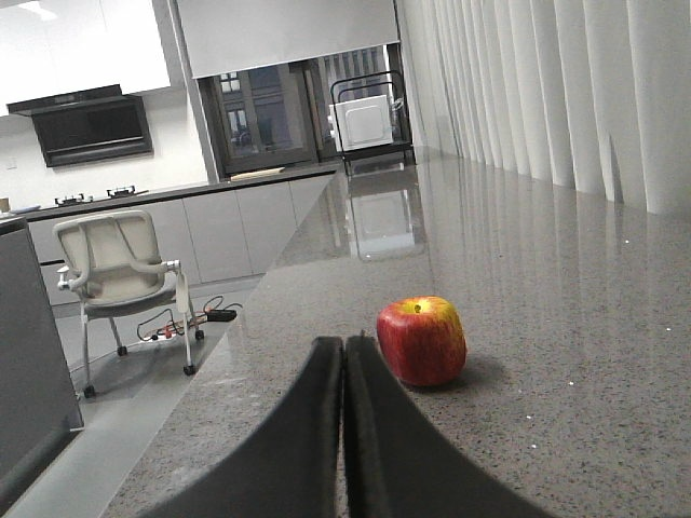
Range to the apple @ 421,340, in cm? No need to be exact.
41 cm
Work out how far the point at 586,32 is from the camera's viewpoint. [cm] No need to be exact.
98 cm
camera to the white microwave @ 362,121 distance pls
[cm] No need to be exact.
270 cm
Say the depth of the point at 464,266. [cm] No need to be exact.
75 cm
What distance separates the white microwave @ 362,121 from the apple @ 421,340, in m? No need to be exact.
2.39 m
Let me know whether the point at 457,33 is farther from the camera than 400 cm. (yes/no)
no
